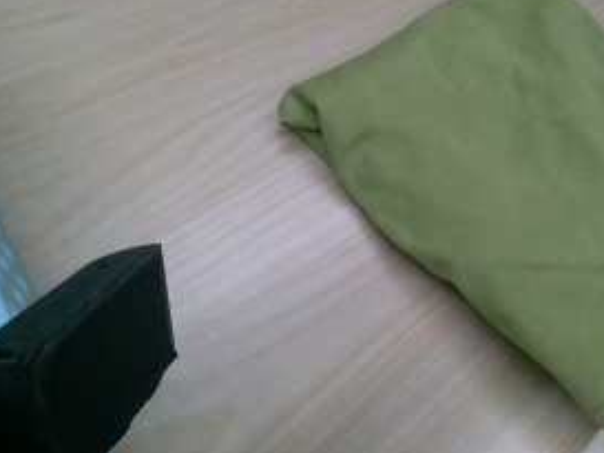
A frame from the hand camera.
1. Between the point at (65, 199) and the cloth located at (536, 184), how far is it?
It comes to 21.8 cm.
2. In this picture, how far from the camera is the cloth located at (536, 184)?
Roughly 21.9 cm.
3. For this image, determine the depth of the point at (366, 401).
I'd say 18.2 cm.
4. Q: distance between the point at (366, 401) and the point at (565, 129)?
Around 16.4 cm, point to point.
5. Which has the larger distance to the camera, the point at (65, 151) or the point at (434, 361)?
Looks like the point at (65, 151).
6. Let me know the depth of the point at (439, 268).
The depth is 19.3 cm.
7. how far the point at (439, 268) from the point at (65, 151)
The distance is about 18.4 cm.
